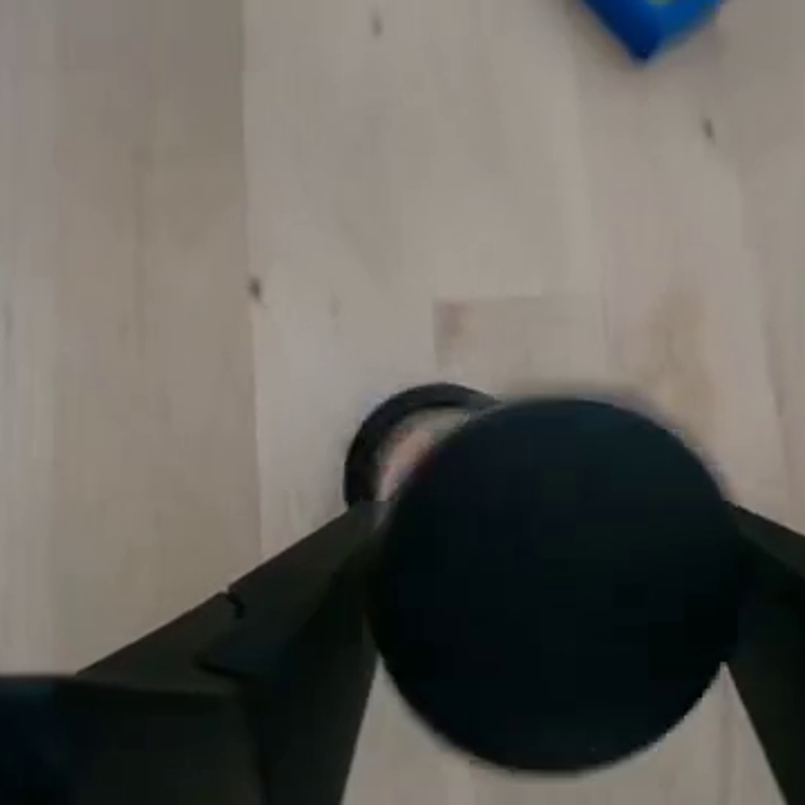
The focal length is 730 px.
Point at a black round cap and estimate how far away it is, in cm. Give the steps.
Position in the image: (551, 575)
Edges: (448, 741), (665, 429)
Apparent size = √((665 - 448)² + (741 - 429)²) = 380 px
Physical size ≈ 3.9 cm
Distance = focal length · physical size / apparent size = 730 · 3.9 / 380 = 7.5 cm
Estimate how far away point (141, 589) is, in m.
0.164
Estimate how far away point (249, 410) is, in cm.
17.3
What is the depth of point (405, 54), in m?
0.194
